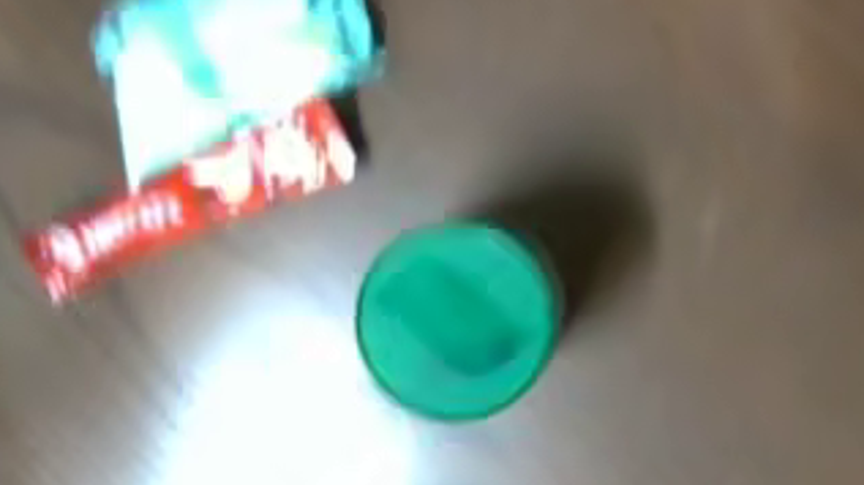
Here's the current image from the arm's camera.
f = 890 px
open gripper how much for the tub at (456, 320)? About 0.066 metres
